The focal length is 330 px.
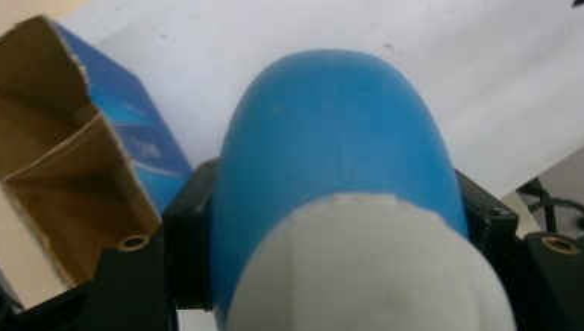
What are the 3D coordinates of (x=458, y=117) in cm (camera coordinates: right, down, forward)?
(21.3, -6.1, 42.0)

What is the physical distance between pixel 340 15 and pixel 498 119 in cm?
24.1

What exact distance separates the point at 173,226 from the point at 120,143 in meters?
0.207

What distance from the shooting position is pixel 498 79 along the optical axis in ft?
1.380

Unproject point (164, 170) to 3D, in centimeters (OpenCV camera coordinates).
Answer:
(-12.5, 0.5, 32.2)

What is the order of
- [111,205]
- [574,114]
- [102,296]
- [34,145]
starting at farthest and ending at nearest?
[574,114]
[111,205]
[34,145]
[102,296]

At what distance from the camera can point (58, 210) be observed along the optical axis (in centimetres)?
29.4

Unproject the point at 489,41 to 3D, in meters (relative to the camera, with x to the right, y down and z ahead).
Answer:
(0.254, -0.159, 0.422)

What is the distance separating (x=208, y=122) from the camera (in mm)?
422

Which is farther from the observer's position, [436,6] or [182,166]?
[436,6]

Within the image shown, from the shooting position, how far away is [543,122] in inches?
16.49

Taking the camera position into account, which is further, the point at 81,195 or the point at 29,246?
the point at 29,246

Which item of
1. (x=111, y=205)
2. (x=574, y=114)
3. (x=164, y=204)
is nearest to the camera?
(x=164, y=204)

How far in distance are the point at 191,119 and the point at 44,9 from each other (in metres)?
0.246

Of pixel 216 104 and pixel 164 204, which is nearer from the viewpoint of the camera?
pixel 164 204

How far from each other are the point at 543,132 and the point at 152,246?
0.495 m

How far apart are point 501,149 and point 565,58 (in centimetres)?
14.4

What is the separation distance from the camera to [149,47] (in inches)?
16.70

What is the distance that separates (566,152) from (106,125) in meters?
0.523

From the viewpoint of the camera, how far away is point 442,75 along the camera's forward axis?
421mm

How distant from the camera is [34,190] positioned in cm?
28.1

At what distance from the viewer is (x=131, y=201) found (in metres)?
0.415

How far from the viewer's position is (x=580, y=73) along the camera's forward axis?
42.1 centimetres
